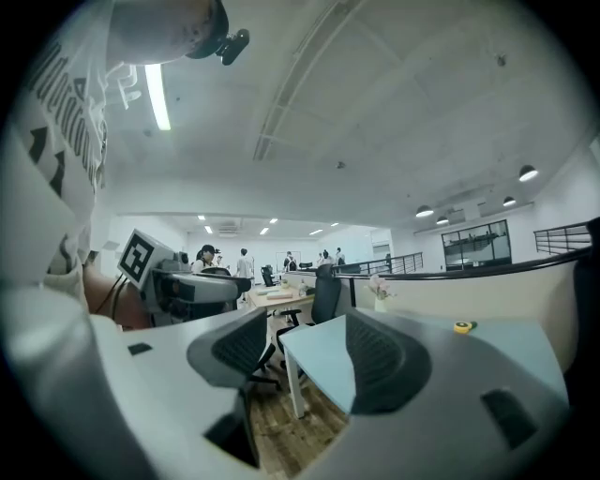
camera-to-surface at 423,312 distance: 0.71 m.
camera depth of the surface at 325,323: 0.88 m.
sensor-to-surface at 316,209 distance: 3.40 m.
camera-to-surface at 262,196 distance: 2.79 m.
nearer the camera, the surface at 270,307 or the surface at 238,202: The surface at 270,307.
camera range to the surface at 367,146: 2.72 m.
